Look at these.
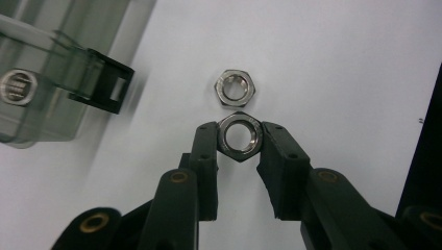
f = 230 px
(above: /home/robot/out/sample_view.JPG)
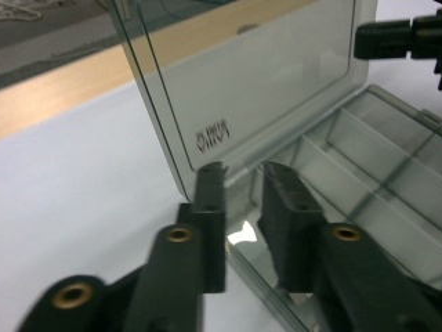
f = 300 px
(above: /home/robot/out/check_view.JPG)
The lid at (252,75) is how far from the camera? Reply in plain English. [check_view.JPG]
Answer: 7.7 inches.
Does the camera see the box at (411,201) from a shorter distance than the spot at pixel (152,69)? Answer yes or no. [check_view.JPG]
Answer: No.
